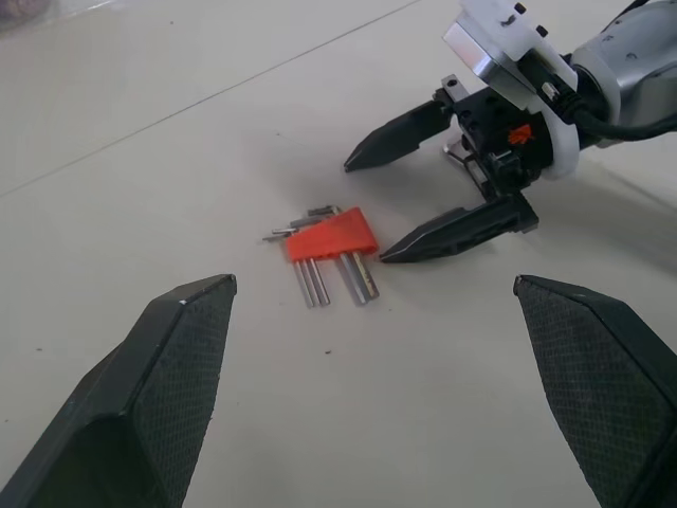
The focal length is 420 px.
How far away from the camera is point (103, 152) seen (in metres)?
0.278

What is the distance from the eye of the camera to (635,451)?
0.062 meters

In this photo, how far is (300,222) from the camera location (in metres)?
0.251

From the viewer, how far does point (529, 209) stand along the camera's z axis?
0.210 meters

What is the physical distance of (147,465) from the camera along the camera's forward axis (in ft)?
0.198

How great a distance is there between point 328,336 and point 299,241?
5.9 cm

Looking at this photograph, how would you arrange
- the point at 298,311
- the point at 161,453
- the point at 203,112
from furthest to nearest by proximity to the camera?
1. the point at 203,112
2. the point at 298,311
3. the point at 161,453

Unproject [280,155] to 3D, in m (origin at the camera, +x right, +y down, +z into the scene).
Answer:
(-0.039, -0.068, 0.285)

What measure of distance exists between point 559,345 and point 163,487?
3.01 inches

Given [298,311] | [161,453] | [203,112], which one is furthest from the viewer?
[203,112]

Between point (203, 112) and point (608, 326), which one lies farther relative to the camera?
point (203, 112)

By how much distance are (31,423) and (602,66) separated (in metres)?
0.298

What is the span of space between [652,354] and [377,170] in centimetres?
23.1

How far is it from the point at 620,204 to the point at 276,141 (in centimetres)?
23.7

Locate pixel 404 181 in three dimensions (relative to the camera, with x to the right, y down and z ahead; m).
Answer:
(0.044, -0.049, 0.278)

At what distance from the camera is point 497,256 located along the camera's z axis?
0.244m

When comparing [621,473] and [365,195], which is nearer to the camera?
[621,473]

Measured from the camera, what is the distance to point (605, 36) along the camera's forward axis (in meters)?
0.201

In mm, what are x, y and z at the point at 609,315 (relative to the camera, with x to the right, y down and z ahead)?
(47, 11, 72)

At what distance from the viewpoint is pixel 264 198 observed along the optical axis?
261 mm

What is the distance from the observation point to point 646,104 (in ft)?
0.620

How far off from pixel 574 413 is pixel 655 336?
21mm
